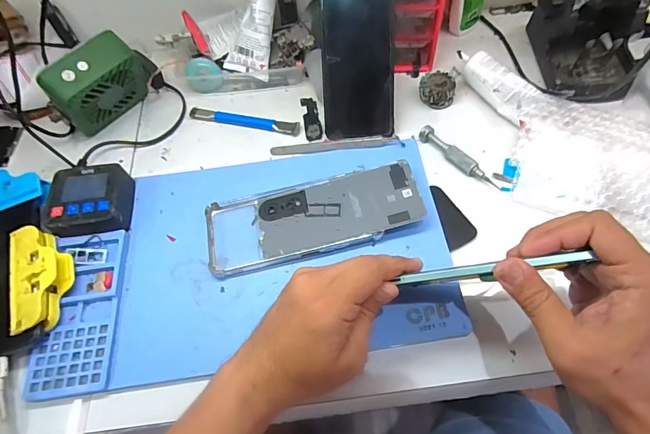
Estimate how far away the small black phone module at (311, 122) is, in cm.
48.6
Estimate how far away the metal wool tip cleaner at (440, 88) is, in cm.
47.9
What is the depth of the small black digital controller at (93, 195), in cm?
41.0
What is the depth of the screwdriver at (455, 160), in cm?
43.5
